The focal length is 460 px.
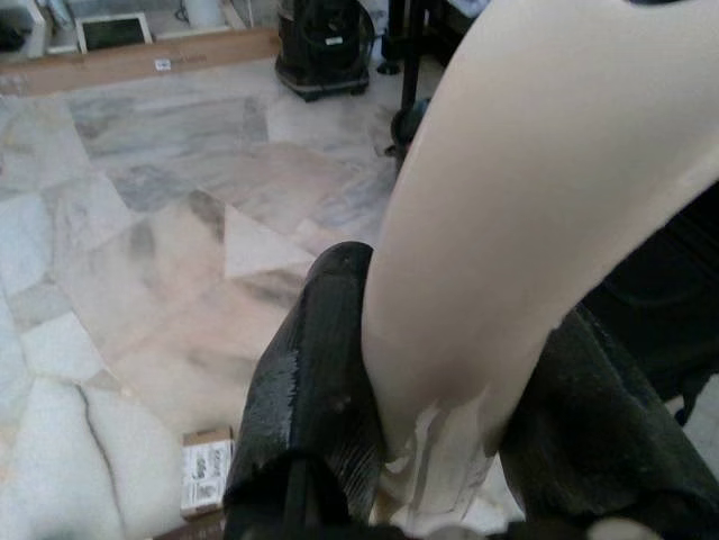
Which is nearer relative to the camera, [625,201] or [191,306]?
[625,201]

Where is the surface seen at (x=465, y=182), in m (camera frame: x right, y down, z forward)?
(0.018, -0.014, 0.077)

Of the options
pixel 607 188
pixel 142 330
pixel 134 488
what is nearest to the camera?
pixel 607 188

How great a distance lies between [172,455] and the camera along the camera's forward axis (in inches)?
30.36

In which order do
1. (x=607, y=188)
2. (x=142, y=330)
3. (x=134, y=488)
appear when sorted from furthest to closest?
(x=142, y=330), (x=134, y=488), (x=607, y=188)

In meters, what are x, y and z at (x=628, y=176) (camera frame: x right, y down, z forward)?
(0.040, -0.013, 0.067)

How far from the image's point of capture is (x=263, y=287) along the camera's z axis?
991 mm

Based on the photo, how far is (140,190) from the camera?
119.0 centimetres

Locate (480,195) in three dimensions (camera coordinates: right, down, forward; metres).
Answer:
(0.020, -0.012, 0.077)

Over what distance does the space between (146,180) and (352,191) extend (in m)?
0.55

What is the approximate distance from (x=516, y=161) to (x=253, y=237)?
1.06 metres

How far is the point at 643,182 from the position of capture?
6.8 centimetres

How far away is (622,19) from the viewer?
0.193 feet

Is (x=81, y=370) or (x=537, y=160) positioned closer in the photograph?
(x=537, y=160)

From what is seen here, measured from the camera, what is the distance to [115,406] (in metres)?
0.82

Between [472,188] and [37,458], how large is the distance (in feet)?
3.12

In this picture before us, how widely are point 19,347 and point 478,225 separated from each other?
107.9cm

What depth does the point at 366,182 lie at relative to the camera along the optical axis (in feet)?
4.01

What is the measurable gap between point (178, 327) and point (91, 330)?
0.569 ft

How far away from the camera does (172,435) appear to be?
0.79 meters

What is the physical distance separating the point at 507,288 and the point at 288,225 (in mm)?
1056

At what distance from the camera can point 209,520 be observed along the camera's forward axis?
2.245 ft

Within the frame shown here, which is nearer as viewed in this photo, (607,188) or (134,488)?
(607,188)
